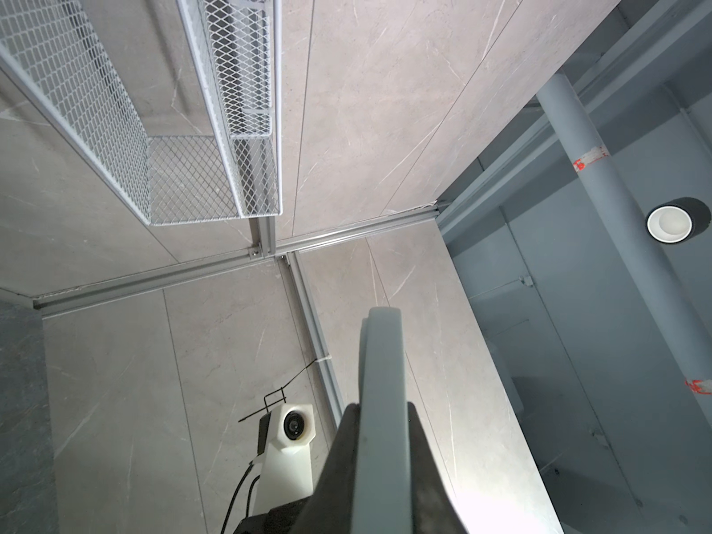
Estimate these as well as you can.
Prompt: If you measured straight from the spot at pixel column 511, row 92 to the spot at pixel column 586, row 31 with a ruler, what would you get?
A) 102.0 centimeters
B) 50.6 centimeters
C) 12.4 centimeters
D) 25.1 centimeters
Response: C)

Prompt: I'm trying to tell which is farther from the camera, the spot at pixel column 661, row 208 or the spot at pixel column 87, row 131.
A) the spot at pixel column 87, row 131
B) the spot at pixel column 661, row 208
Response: B)

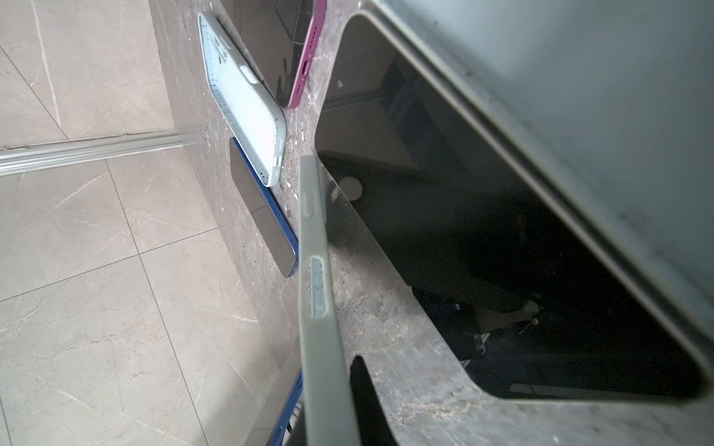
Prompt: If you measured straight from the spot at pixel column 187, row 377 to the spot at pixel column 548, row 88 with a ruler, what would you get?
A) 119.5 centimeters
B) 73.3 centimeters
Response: B)

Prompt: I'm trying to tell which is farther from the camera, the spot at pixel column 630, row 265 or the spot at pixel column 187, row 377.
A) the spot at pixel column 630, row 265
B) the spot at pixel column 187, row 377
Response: B)

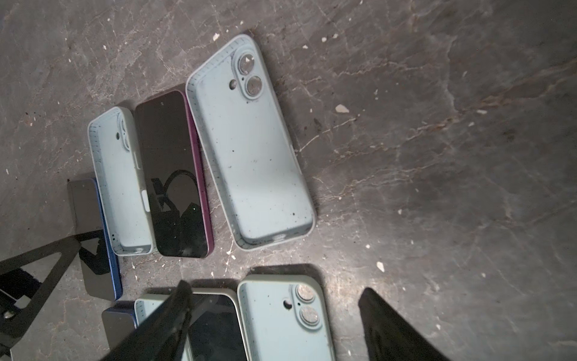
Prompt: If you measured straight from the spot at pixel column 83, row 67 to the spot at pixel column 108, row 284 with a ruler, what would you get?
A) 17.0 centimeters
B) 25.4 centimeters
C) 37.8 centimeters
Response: B)

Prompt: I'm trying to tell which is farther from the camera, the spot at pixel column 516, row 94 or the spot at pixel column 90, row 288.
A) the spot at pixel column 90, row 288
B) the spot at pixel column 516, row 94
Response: A)

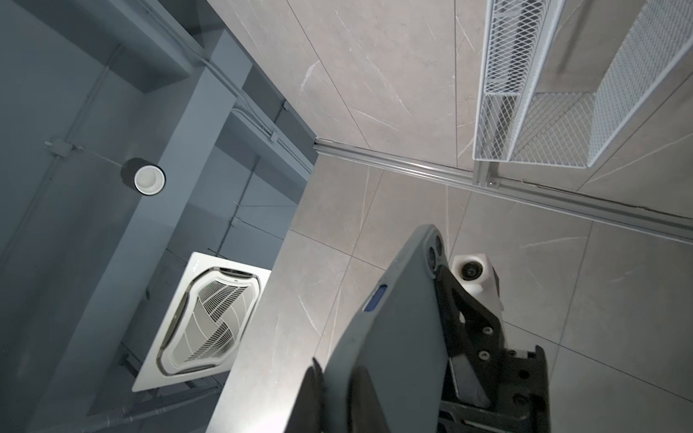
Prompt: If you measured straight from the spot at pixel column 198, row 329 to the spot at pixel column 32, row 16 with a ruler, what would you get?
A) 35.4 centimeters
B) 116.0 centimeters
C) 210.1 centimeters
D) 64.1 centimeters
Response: C)

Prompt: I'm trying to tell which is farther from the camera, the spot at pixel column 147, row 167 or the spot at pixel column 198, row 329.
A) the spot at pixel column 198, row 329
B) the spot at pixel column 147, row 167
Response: A)

